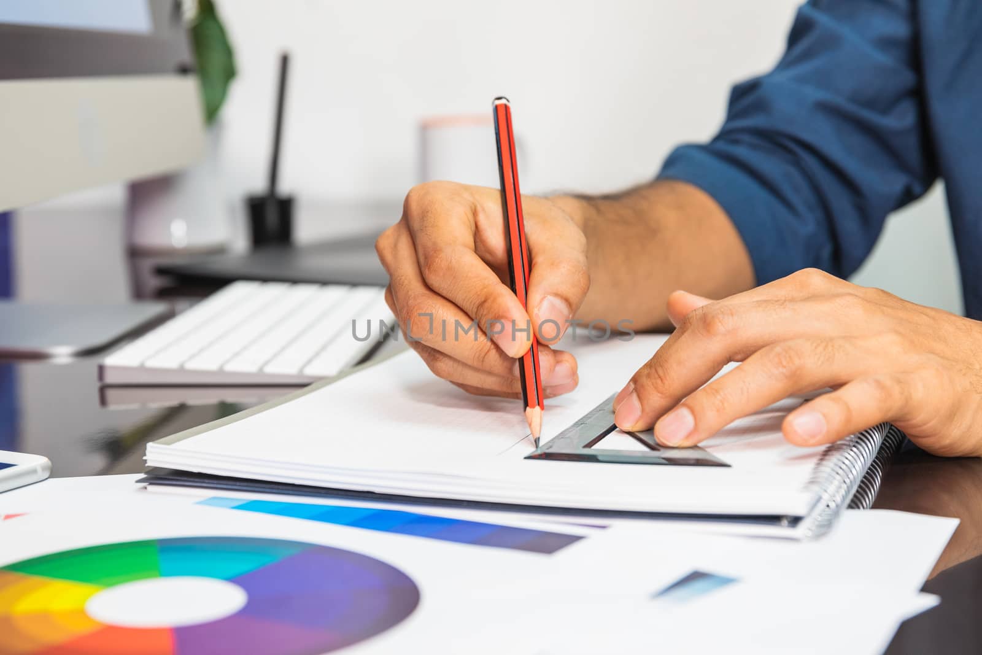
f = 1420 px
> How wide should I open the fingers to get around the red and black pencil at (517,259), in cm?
Around 0.8 cm across.
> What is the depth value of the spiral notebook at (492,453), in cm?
Maybe 57.7 cm.
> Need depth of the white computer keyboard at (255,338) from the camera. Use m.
0.797 m or so.
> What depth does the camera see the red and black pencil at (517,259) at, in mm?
Depth: 615 mm.
